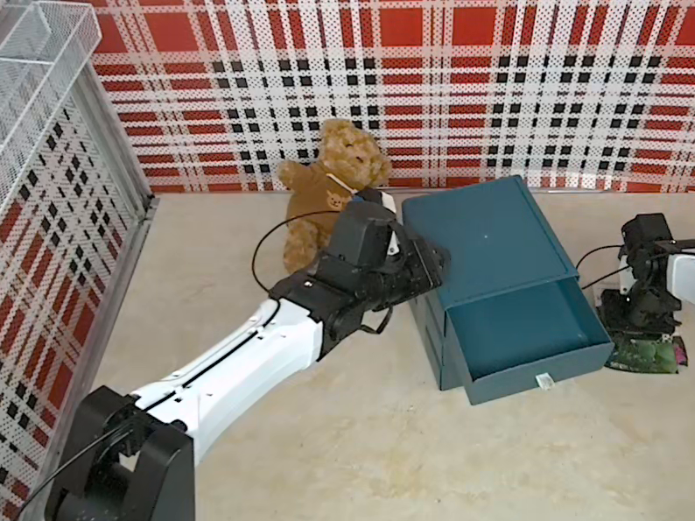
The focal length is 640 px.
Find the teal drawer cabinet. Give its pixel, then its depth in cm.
(511, 306), 81.1 cm
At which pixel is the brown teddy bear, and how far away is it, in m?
(351, 160), 1.117 m
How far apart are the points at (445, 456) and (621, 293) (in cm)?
35.3
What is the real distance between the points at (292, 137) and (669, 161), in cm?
72.0
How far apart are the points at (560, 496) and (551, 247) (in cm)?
33.8
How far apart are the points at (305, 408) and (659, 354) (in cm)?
55.6
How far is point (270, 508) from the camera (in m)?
0.862
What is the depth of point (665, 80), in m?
1.100
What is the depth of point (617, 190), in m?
1.270
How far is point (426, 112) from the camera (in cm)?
115.6
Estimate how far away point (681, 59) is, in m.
1.067
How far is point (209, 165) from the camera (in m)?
1.246
